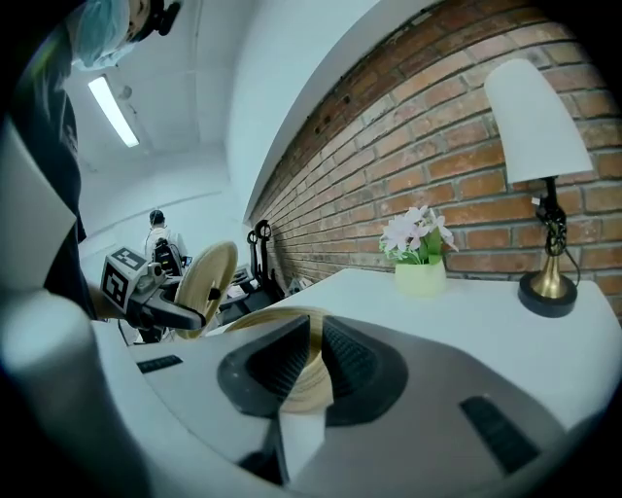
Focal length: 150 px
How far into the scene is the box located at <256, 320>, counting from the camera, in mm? Approximately 266 mm.
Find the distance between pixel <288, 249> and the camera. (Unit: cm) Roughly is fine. Approximately 127 cm.
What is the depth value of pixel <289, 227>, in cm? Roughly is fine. Approximately 112 cm.
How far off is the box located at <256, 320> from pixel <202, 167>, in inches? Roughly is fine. Approximately 133 in.
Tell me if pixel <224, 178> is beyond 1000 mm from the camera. Yes.
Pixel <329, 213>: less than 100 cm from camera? Yes.
